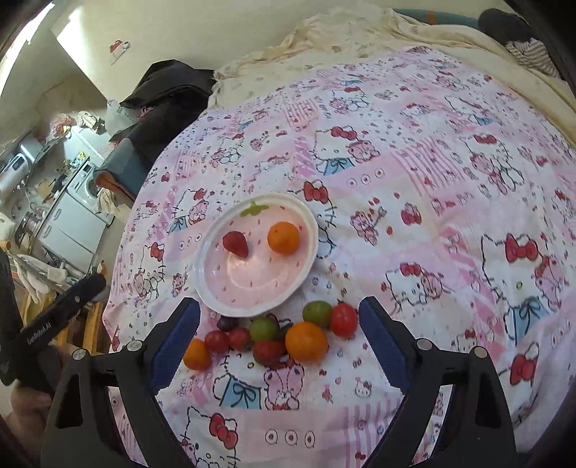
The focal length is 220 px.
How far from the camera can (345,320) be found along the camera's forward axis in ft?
0.658

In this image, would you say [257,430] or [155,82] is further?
[155,82]

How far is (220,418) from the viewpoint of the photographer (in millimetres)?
187

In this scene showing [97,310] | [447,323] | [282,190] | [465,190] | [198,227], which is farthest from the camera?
[97,310]

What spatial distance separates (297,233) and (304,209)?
0.128ft

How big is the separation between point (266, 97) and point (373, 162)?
587mm

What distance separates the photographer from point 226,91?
934 mm

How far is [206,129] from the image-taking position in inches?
25.84

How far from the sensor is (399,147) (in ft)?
0.951

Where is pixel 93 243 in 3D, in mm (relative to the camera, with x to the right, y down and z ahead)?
(-2178, 47, 1932)

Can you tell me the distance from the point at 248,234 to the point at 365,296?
214mm

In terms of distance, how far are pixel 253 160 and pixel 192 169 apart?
184mm

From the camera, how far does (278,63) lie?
3.007 ft

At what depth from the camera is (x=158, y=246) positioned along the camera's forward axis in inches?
15.78

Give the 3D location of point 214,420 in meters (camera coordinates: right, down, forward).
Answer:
(-0.075, 0.210, 0.186)

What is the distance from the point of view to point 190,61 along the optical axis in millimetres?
1078

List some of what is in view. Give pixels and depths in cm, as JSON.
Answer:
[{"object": "orange", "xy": [283, 238], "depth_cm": 28.7}, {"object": "bed", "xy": [432, 180], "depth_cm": 23.3}, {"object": "strawberry", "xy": [236, 244], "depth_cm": 32.8}, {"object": "bedspread", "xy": [414, 173], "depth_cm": 25.2}, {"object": "pink plate", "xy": [216, 292], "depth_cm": 30.7}]

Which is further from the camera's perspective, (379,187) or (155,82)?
(155,82)
